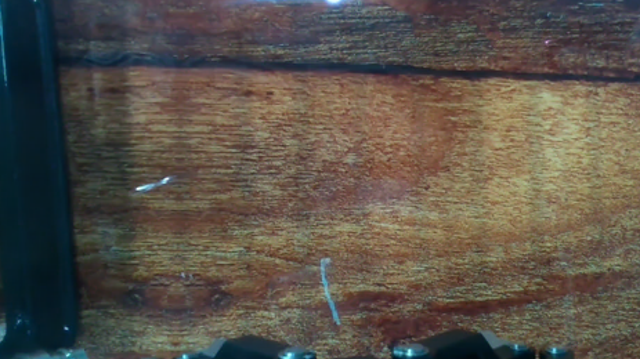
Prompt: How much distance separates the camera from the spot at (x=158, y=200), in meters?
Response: 0.429 meters

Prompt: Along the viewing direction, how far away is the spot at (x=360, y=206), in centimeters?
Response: 42.2 centimeters

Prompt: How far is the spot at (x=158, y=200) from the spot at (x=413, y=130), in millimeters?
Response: 178 millimeters

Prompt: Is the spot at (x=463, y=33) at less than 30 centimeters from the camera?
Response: No

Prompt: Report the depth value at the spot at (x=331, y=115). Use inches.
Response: 16.6 inches

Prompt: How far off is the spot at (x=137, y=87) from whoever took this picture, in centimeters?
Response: 42.7 centimeters

